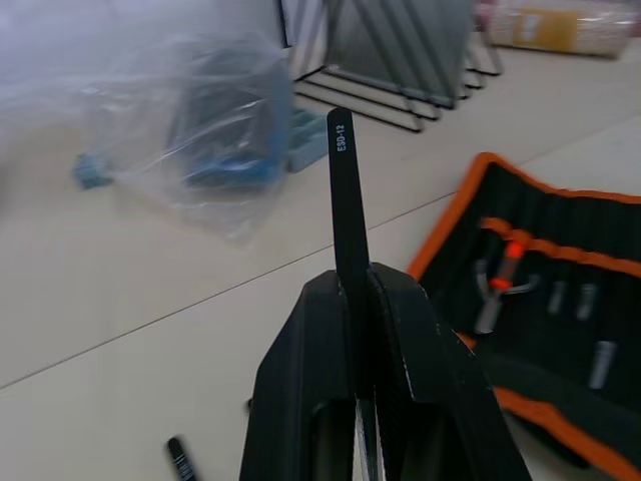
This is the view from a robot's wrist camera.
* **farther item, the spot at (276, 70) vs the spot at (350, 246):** the spot at (276, 70)
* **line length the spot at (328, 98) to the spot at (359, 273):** 404 mm
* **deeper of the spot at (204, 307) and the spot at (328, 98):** the spot at (328, 98)
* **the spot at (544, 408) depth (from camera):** 161 mm
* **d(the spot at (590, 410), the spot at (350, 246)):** 141 mm
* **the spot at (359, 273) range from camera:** 96 mm
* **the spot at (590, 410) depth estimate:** 164 mm
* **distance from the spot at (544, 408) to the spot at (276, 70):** 336 mm
